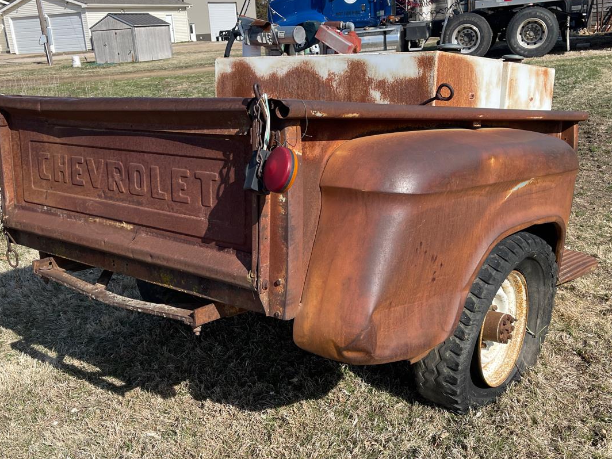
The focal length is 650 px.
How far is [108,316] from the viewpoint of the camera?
4124 mm

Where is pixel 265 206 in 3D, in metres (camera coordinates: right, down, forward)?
(-0.13, -0.07, 2.11)

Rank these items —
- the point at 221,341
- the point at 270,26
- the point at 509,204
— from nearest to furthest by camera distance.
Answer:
the point at 509,204 < the point at 221,341 < the point at 270,26

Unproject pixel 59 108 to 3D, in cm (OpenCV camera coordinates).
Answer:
(-103, -50, 275)

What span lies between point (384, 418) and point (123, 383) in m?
1.38

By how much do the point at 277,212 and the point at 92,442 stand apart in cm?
155

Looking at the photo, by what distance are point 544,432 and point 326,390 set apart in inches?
39.3

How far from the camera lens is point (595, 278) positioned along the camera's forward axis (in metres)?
4.27

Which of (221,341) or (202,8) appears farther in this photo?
(202,8)

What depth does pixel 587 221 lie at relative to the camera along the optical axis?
5.41m

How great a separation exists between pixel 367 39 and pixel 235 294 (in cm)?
780

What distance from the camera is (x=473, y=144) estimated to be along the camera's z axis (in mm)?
2415

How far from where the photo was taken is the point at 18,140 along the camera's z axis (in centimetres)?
308

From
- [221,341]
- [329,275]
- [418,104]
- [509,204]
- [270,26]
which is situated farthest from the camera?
[270,26]

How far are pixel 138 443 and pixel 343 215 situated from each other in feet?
4.93

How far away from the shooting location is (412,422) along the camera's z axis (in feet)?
9.36

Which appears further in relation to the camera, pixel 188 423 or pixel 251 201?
pixel 188 423

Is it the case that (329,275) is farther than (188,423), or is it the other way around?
(188,423)

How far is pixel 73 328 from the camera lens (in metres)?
4.03

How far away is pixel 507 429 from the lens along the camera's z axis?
278cm

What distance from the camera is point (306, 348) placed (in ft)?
7.26

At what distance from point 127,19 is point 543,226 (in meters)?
26.8

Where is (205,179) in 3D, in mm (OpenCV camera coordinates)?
(-363, -182, 2372)
